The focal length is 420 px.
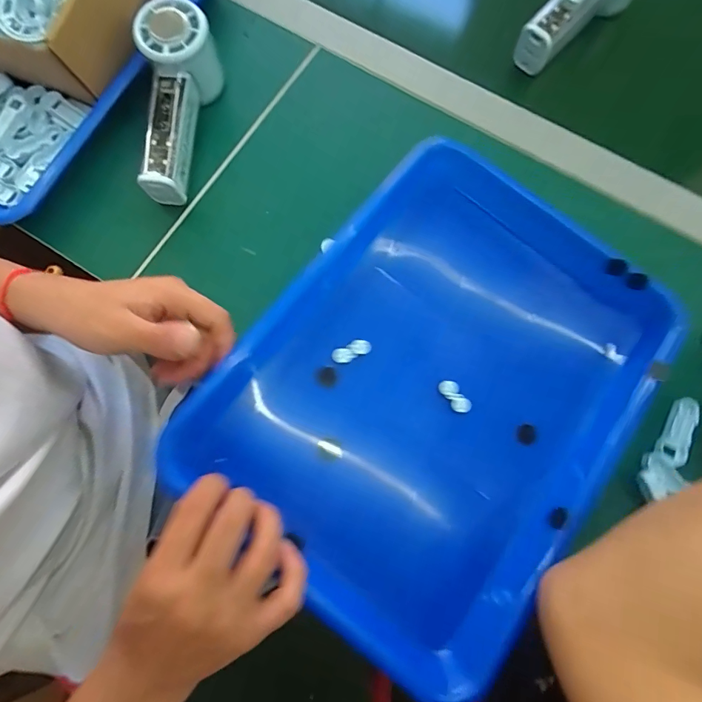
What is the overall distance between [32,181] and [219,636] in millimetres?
395

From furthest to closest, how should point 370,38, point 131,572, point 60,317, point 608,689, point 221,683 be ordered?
1. point 221,683
2. point 370,38
3. point 131,572
4. point 60,317
5. point 608,689

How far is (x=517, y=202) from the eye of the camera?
1.084ft

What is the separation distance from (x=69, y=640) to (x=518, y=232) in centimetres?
46.0

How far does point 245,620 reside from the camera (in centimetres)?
21.7

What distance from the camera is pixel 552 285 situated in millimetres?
351

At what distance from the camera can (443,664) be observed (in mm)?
258

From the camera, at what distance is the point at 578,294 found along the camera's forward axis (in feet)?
1.119

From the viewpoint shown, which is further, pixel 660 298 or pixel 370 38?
pixel 370 38

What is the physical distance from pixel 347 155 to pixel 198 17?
220mm

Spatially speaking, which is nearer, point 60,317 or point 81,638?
point 60,317

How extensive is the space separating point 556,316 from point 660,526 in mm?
190

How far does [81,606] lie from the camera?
12.23 inches

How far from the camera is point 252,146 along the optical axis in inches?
22.44

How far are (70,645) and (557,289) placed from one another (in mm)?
460

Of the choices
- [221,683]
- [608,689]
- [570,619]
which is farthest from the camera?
[221,683]

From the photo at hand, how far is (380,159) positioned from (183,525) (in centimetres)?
44.1

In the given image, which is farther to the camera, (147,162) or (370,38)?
(370,38)

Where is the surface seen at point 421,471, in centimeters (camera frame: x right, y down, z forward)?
(7.7, 13.1, 45.4)

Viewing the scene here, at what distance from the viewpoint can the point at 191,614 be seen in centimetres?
20.3

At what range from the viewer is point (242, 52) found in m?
0.404

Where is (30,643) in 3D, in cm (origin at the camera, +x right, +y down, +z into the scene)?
(-22.4, 20.5, 29.0)

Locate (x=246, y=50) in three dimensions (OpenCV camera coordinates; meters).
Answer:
(-0.101, -0.290, 0.402)
